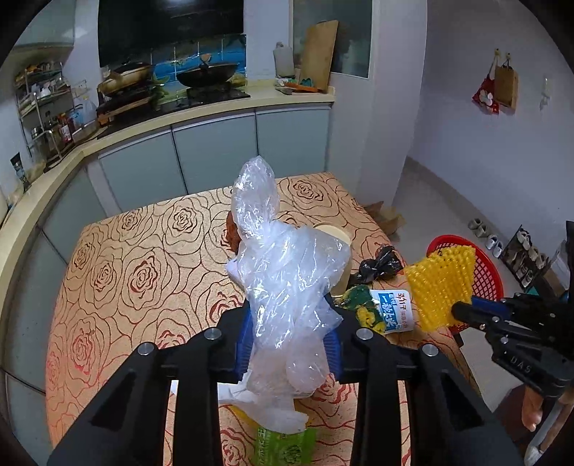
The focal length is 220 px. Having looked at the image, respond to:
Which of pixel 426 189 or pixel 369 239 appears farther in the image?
pixel 426 189

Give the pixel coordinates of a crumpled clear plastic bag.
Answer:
[286, 272]

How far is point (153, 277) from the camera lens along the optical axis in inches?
11.91

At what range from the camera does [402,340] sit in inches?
9.29

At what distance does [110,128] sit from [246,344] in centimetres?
120.9

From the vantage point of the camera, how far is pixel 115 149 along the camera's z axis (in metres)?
0.675

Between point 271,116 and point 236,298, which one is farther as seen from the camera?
point 271,116

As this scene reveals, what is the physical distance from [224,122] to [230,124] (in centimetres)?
2.7

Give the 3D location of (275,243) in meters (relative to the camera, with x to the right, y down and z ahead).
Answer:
(-0.006, 0.005, 0.114)

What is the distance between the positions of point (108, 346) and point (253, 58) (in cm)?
153.5

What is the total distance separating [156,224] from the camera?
1.293ft

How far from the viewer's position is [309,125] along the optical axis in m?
0.987

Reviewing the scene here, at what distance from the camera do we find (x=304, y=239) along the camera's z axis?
4.58 inches

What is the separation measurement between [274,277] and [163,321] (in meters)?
0.243

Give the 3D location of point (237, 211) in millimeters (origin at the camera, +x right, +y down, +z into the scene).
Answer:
(-29, -12, 128)

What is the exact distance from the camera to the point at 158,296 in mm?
280

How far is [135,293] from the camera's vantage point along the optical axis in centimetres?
28.0

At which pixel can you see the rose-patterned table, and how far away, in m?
(141, 272), 0.308 m

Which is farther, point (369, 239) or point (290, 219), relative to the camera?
point (290, 219)
